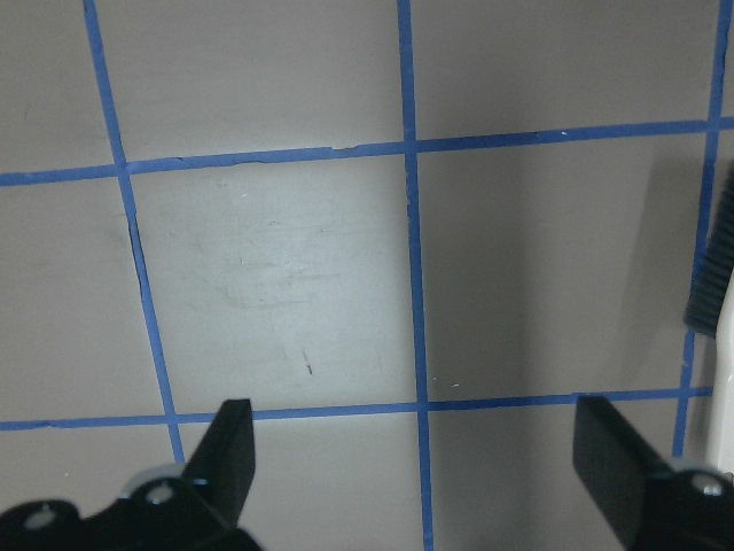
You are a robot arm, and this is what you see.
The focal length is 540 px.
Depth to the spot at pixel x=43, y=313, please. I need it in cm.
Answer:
48.0
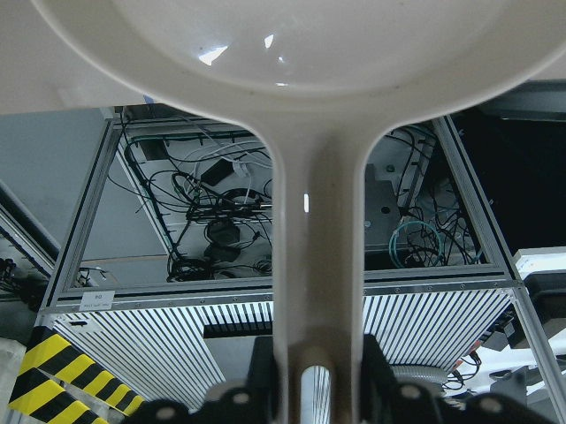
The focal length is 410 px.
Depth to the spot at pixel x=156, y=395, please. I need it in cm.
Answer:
136.1
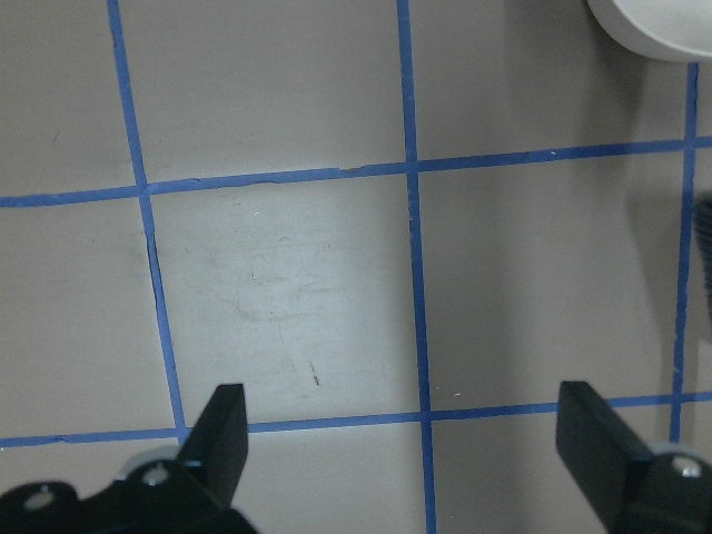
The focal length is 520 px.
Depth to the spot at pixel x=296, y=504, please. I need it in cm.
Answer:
52.1
